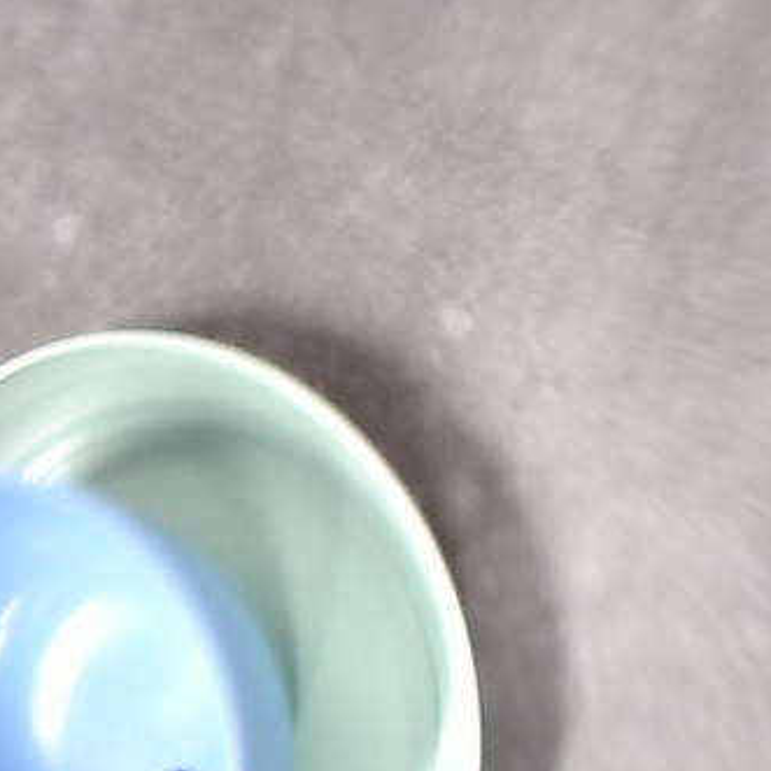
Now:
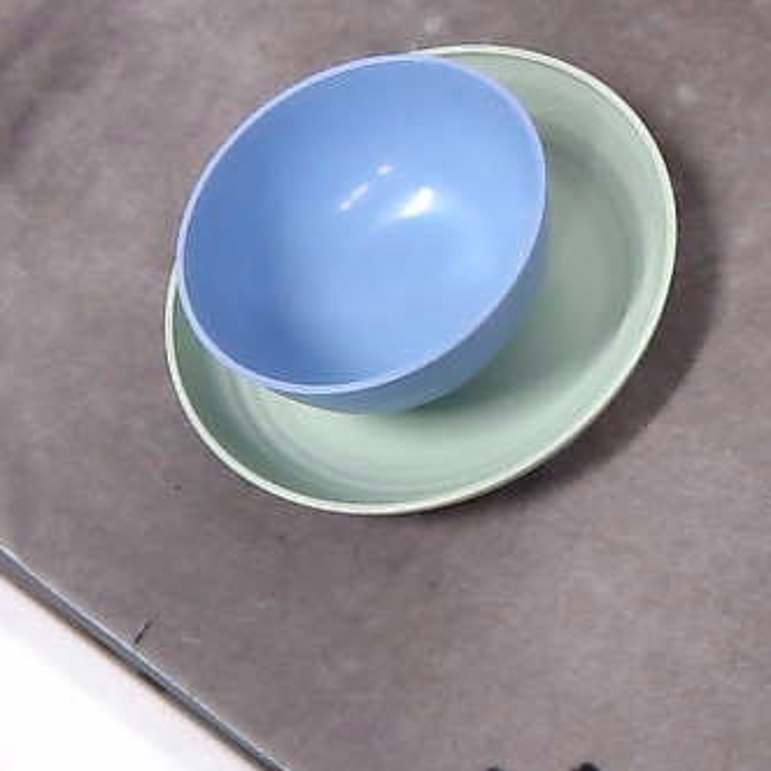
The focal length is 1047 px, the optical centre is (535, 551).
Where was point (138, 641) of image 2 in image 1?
out of view
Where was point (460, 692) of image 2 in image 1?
out of view
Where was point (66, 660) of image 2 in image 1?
out of view
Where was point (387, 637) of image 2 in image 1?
out of view
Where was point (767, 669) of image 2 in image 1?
out of view
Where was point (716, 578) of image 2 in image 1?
out of view
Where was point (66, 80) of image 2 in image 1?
out of view
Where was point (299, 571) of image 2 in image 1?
out of view
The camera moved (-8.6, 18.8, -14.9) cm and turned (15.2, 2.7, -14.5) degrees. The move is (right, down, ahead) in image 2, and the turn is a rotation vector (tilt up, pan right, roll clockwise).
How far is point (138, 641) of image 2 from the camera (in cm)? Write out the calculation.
Match in image 1: out of view, so can't triangulate
Depth by eye ≈ 39.3 cm
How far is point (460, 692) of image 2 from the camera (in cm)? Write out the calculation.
Match in image 1: out of view, so can't triangulate
Depth by eye ≈ 35.5 cm
